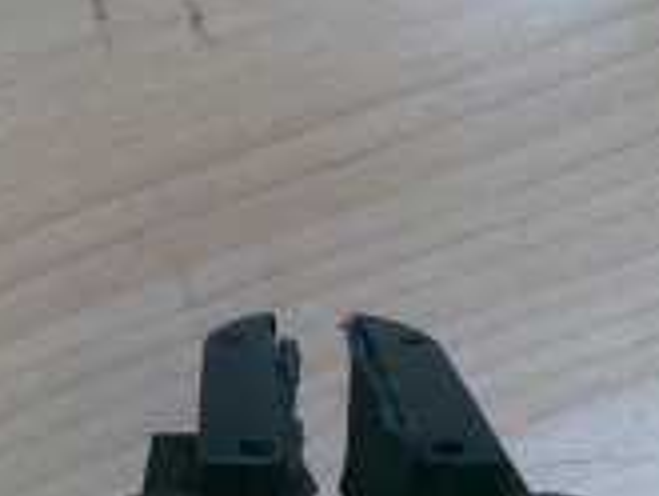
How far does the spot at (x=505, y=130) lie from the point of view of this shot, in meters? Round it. 0.18 m
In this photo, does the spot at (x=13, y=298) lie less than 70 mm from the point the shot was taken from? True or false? false
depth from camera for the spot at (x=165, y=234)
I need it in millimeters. 170 mm
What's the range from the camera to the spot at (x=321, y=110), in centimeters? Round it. 19 cm
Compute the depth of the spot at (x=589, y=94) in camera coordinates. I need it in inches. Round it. 7 in
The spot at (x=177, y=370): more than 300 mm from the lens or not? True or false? false
